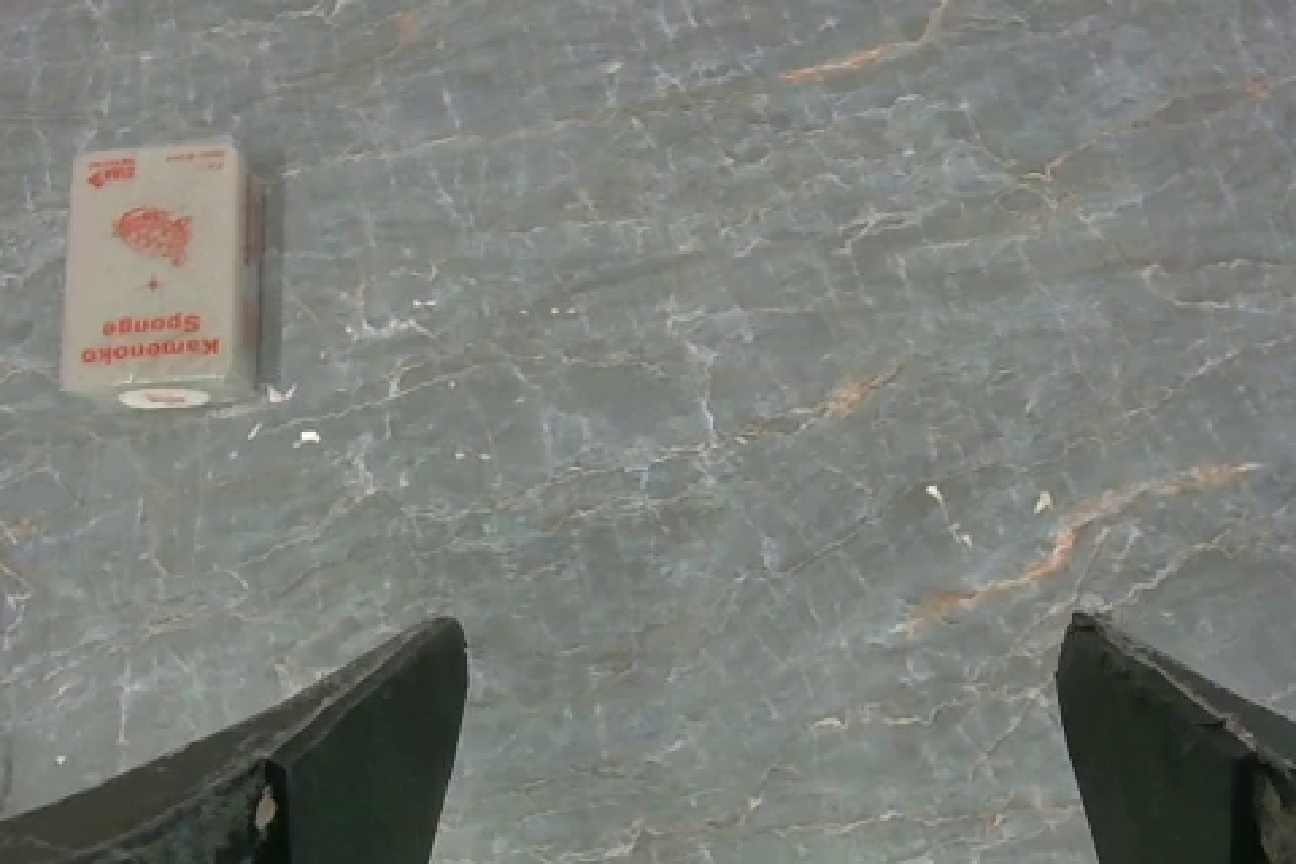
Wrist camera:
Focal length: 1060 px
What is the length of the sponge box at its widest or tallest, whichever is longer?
around 11.3 centimetres
